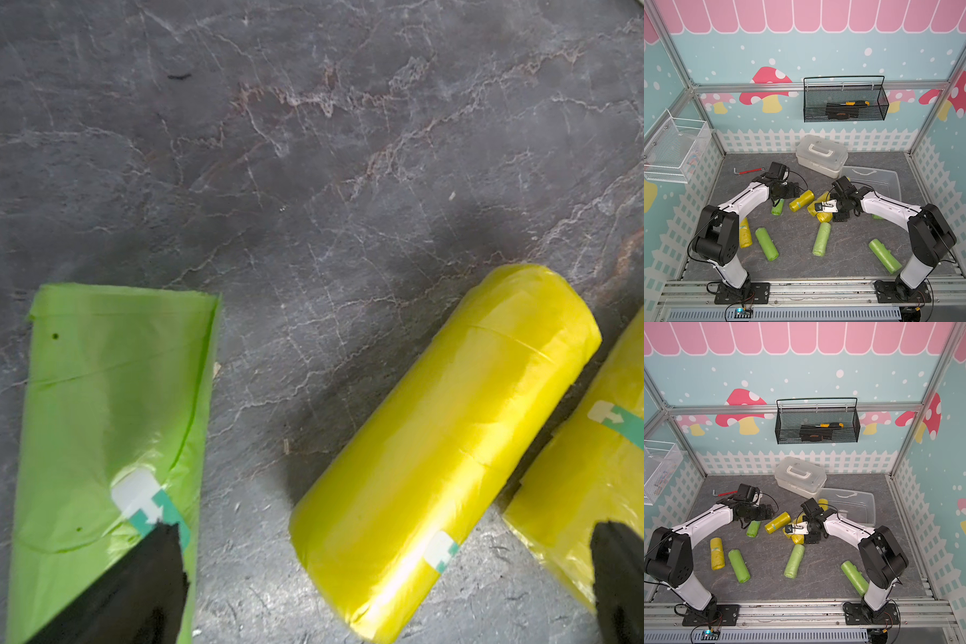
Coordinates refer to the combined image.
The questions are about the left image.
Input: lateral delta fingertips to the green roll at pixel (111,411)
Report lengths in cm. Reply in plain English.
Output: In the left-right direction, the green roll at pixel (111,411) is displaced from the claw by 7.1 centimeters to the left.
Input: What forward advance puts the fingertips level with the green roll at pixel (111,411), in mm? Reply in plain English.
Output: Moving straight along its axis, the tool tip reaches the level of the green roll at pixel (111,411) after 31 millimeters.
